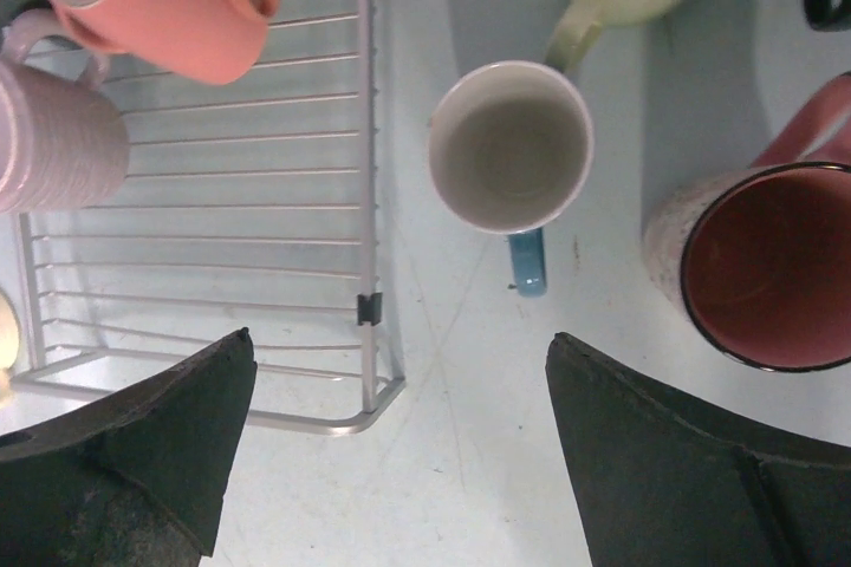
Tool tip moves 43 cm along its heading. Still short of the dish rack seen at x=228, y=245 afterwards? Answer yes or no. no
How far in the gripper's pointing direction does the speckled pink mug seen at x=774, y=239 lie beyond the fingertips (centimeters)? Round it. Along the gripper's pointing direction, the speckled pink mug seen at x=774, y=239 lies ahead of the fingertips by 13 cm.
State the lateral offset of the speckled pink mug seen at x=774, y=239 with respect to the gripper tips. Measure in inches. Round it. To be in line with the speckled pink mug seen at x=774, y=239, the fingertips should slide 9 in right.
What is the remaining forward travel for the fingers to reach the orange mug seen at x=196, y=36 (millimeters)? The forward distance from the fingertips along the approach axis to the orange mug seen at x=196, y=36 is 212 mm.
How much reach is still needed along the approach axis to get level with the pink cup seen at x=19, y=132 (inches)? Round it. The forward offset of the pink cup seen at x=19, y=132 from the gripper's fingertips along the gripper's axis is 7 in.
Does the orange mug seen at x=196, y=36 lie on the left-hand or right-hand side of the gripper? In the photo, the orange mug seen at x=196, y=36 is found to the left of the gripper.
